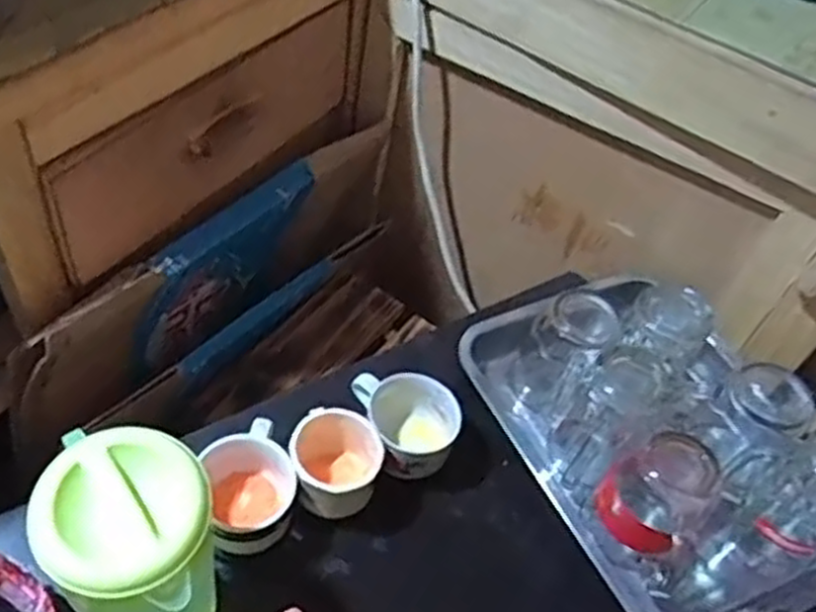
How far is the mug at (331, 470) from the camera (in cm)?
67.9
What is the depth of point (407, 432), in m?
0.673
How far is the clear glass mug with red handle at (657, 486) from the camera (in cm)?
64.4
